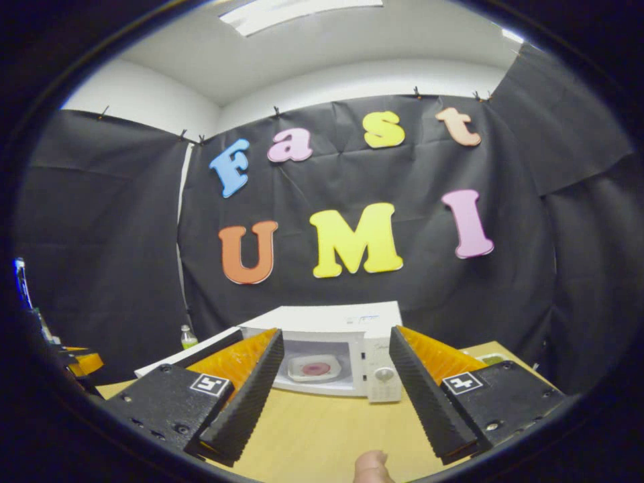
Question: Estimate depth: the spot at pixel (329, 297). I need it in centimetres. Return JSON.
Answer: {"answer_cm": 83}

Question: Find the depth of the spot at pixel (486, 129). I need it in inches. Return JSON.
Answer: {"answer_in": 27}

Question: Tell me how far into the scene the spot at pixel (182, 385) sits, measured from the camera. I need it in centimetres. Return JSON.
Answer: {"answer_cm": 6}

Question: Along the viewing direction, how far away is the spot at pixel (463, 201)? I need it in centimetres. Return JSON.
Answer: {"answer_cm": 72}

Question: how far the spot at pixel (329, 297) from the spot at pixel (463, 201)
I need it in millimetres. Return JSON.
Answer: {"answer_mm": 698}

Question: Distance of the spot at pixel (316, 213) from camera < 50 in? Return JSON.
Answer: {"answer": true}

